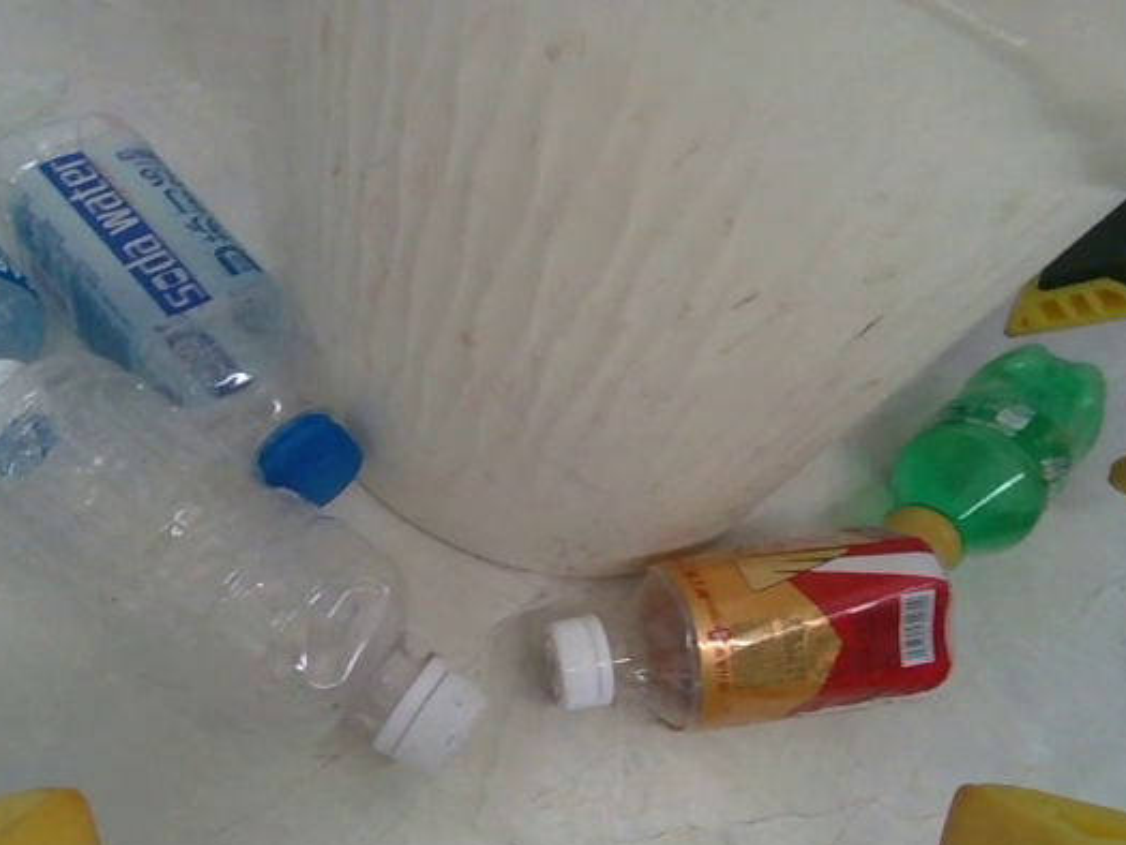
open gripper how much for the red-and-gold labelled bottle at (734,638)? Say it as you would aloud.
two inches
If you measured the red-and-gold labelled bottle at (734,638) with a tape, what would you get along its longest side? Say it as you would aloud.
five inches
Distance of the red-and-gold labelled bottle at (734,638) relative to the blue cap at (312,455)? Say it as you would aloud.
six inches
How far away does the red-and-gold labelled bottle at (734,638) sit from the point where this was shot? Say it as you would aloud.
ten inches
